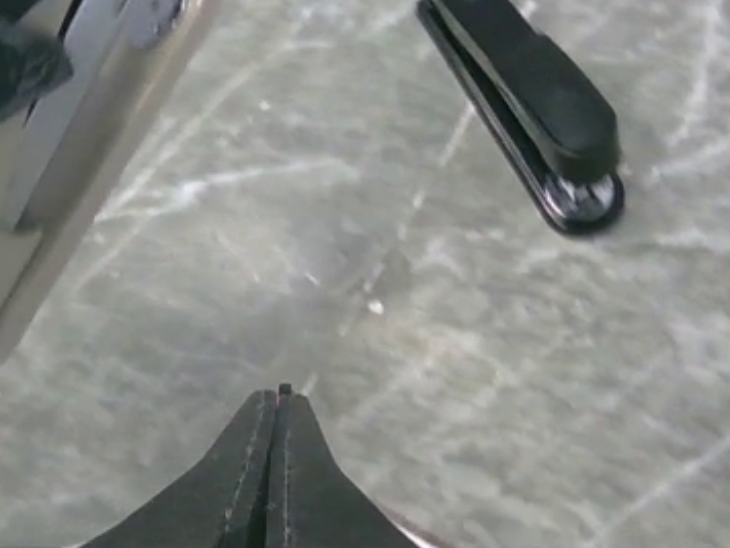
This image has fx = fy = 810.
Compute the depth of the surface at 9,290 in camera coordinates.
~25.7 centimetres.
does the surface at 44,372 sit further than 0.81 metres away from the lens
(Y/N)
N.
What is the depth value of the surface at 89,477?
~39.0 centimetres.
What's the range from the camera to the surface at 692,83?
~38.6 centimetres.
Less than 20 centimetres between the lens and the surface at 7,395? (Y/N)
N.
